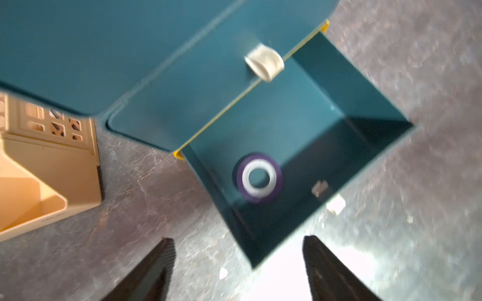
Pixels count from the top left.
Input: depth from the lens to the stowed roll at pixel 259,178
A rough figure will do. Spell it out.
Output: twenty-one centimetres
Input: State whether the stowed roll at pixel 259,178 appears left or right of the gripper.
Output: right
